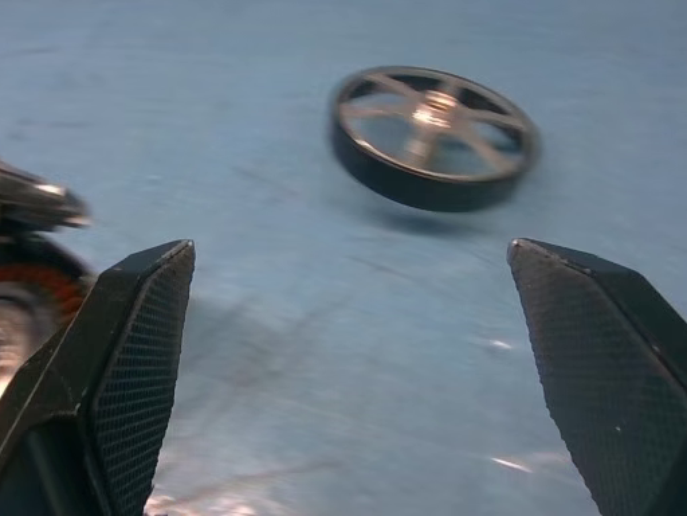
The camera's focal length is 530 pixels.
Query: need width of the silver-spoked black-rimmed rotor
Report lengths in centimetres. Number only.
Result: 9.0
Query: Camera-to-silver-spoked black-rimmed rotor range in centimetres? Number only.
Result: 24.7
